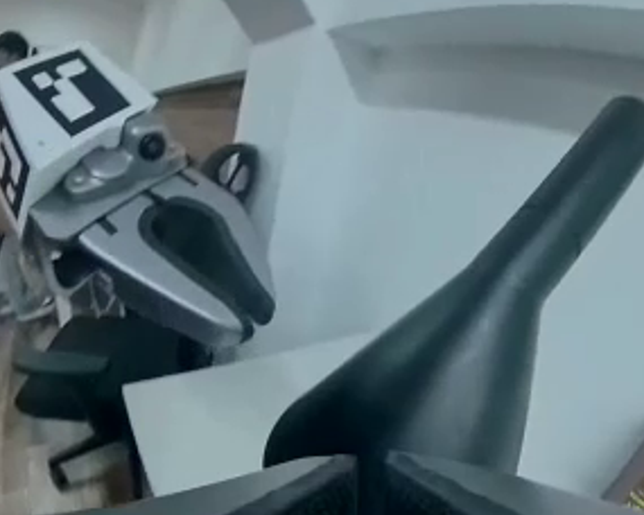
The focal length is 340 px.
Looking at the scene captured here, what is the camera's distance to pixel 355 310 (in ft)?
3.08

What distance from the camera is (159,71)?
2.91 meters

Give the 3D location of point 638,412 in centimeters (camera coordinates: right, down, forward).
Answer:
(51.1, 25.0, 38.1)

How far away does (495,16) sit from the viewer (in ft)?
1.54

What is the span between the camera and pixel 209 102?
204.9cm

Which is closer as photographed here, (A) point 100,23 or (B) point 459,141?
(B) point 459,141

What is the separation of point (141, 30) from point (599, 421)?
22.195ft

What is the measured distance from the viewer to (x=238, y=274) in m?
0.21

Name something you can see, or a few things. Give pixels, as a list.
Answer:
- bicycle saddle (471, 348)

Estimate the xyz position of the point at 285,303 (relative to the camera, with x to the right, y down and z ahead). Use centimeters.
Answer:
(-10.9, 13.7, 102.1)

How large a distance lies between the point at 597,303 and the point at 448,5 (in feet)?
1.89

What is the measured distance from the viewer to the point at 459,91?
661 mm

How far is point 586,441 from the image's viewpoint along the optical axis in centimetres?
44.7

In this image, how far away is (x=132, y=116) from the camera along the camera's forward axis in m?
0.19

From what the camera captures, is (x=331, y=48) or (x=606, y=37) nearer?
(x=606, y=37)

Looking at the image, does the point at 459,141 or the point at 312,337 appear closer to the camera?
the point at 459,141

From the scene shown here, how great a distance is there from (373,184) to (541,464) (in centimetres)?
75.5

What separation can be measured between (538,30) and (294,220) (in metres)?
0.71
